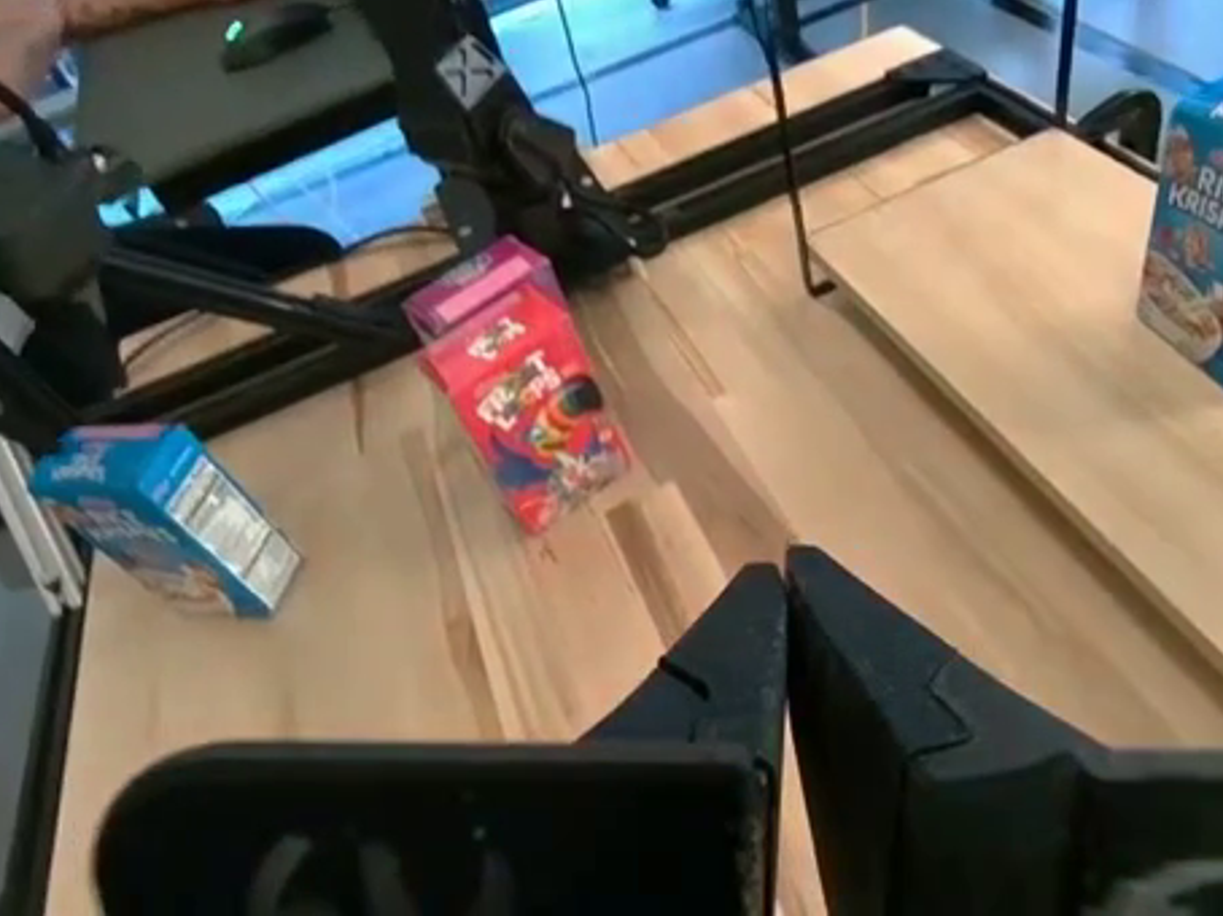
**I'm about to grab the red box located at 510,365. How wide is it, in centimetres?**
7.2

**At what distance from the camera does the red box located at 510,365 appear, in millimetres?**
444

